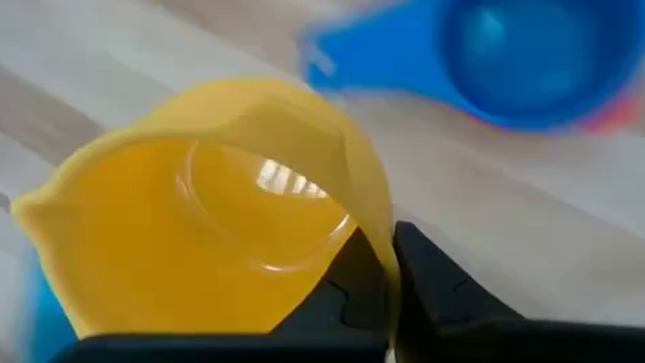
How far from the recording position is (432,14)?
0.578 feet

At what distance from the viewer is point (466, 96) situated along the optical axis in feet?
0.590

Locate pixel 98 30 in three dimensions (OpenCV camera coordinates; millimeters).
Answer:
(-163, -109, 324)

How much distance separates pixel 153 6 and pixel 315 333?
0.999ft

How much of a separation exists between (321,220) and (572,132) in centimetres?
15.3

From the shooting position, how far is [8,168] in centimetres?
37.3

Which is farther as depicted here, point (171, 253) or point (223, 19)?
point (223, 19)

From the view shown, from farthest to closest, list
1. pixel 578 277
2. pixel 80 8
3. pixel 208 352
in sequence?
pixel 80 8, pixel 578 277, pixel 208 352

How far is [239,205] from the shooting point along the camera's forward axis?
135 mm

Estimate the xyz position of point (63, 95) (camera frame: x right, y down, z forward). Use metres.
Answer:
(-0.197, -0.066, 0.342)

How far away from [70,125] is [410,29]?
280 mm

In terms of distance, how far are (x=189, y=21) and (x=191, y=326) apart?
0.765ft

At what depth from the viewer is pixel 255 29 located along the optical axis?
276 millimetres

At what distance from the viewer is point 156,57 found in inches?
12.07

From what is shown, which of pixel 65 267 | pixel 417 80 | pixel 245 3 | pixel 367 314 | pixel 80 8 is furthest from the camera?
pixel 80 8

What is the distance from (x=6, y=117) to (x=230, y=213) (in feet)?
1.100

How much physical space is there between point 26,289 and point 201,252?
33.1 cm

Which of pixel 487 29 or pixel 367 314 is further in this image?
pixel 487 29

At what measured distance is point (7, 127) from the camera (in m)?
0.370

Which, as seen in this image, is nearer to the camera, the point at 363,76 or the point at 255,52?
the point at 363,76

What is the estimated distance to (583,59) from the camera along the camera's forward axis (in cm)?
18.7

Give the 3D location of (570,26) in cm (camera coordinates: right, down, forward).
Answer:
(10.8, -6.7, 18.8)

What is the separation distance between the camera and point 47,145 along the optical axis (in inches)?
13.92
